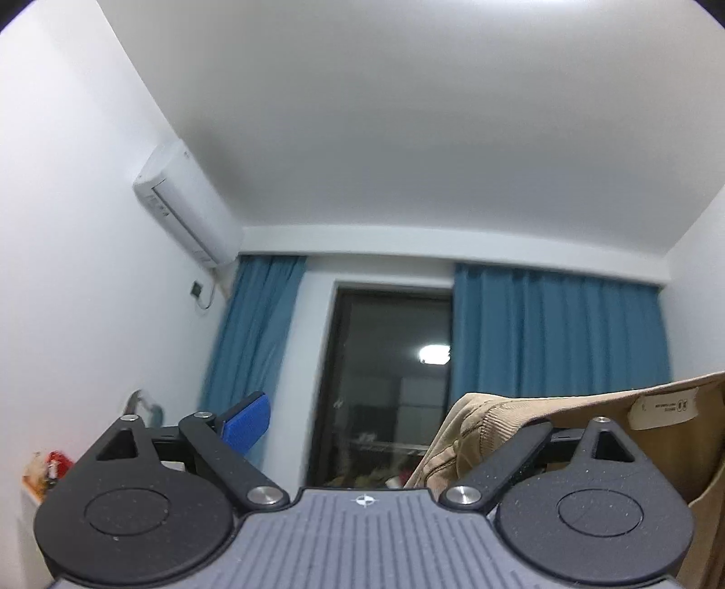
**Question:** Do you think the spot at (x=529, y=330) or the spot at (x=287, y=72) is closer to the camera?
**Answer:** spot at (x=287, y=72)

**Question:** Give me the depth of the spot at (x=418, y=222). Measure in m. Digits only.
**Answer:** 2.03

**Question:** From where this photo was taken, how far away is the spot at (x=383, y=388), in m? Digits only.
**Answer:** 2.11

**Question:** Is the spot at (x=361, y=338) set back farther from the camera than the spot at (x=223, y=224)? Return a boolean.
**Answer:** True

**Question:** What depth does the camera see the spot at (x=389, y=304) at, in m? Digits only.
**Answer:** 2.31

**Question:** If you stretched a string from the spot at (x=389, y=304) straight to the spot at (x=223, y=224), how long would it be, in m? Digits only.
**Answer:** 1.21

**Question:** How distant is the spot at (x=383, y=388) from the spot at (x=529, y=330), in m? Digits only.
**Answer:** 0.98

